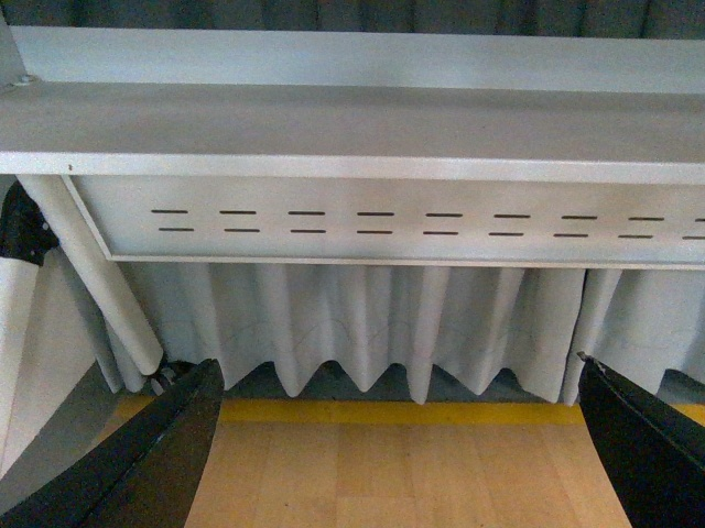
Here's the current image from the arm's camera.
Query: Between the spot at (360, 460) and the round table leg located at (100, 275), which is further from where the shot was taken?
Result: spot at (360, 460)
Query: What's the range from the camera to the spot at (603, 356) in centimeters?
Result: 77.5
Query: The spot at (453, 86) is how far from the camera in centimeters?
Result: 54.6
